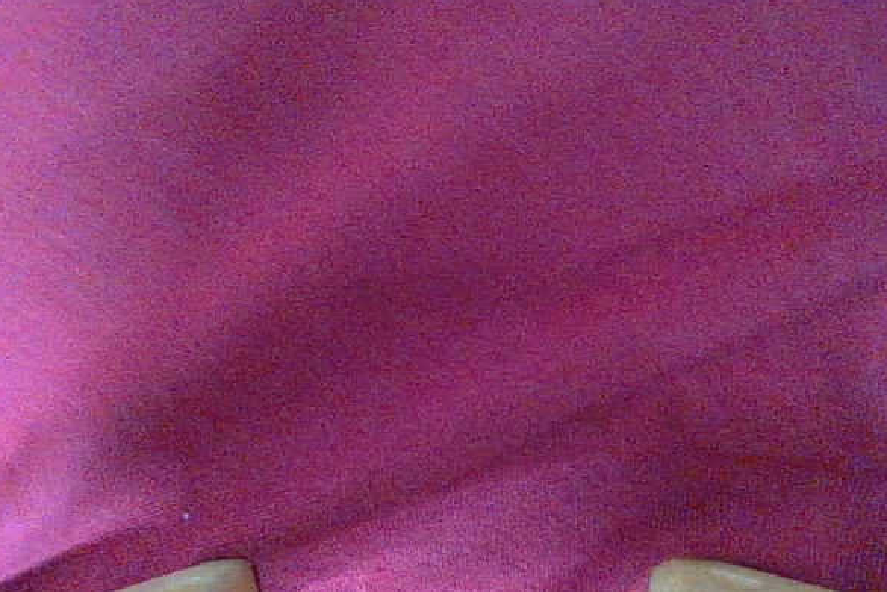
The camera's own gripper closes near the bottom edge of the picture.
Q: Say the depth of the cloth located at 453,312. [centimeters] Round it.
A: 8cm
Q: How far vertically does the cloth located at 453,312 sit from the gripper's forward line, in the gripper's own frame (centimeters)? Round it.
A: 4cm up
